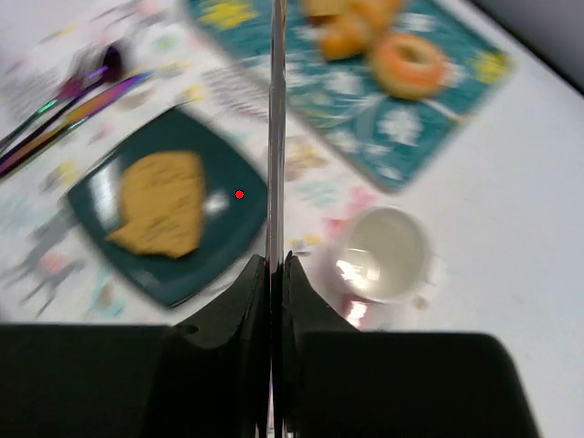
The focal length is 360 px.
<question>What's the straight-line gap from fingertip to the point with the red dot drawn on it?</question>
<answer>roughly 25 cm</answer>
